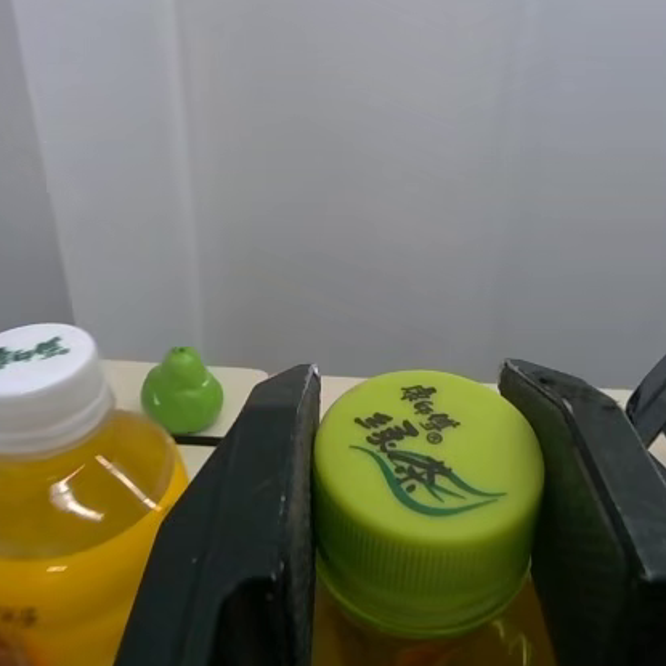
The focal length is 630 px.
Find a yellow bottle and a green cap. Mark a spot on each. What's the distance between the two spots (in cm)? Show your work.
Yellow bottle: at (74, 480), depth ~ 14.3 cm
Green cap: at (427, 466), depth ~ 7.8 cm
Offset in the image plane ~ 7.6 cm
Depth offset = 14.3 - 7.8 = 6.5 cm
Distance = sqrt(offset in the image plane**2 + depth offset**2) = sqrt(7.6**2 + 6.5**2) = 10.0 cm
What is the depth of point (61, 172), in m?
0.722
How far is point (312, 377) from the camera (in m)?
0.093
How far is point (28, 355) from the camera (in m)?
0.143
